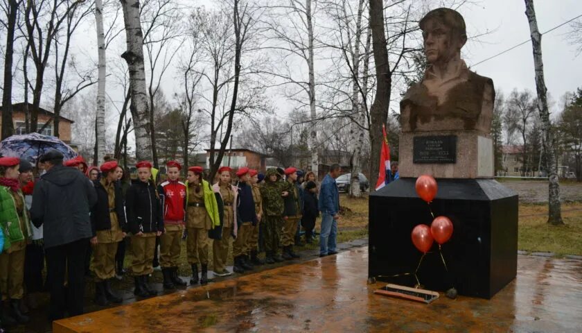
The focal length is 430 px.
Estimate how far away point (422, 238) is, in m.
4.867
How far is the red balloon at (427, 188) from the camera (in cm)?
491.8
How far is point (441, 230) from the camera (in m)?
4.742
